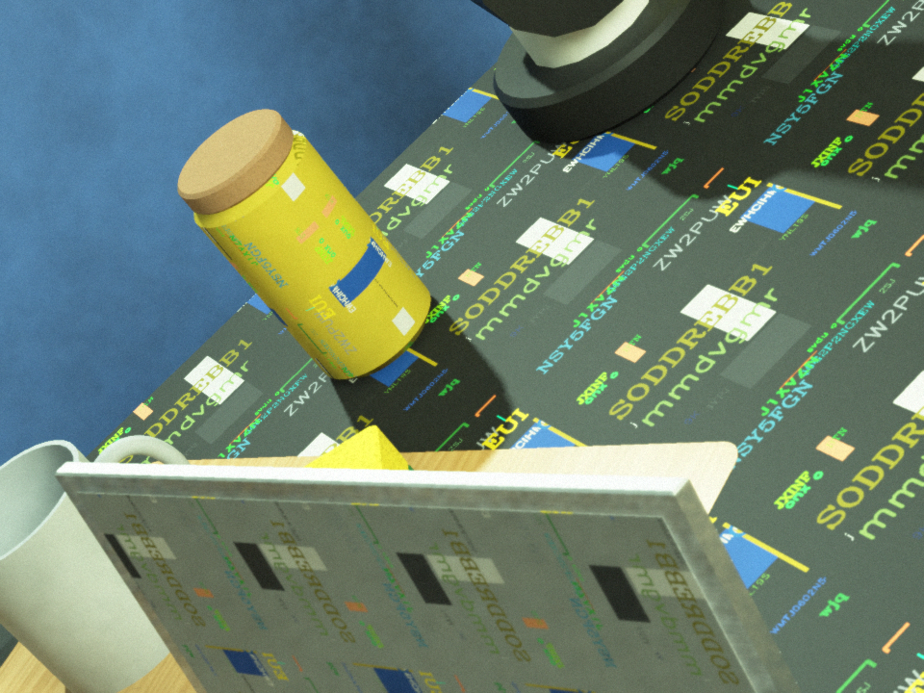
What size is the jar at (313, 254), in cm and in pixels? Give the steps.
True span ≈ 15.3 cm
Edge pixels: (213, 135), (398, 356)
Span in pixels = √((398 − 213)² + (356 − 135)²) = 288 px
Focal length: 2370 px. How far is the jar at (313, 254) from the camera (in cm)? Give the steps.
Depth = focal length × true span ÷ span in pixels = 2370 × 15.3 ÷ 288 = 125.9 cm
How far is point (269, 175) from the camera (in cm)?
121.2
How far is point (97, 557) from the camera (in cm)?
116.6
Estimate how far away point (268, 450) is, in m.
1.29
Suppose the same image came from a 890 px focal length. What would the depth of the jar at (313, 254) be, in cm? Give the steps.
Depth = focal length × true span ÷ span in pixels = 890 × 15.3 ÷ 288 = 47.3 cm
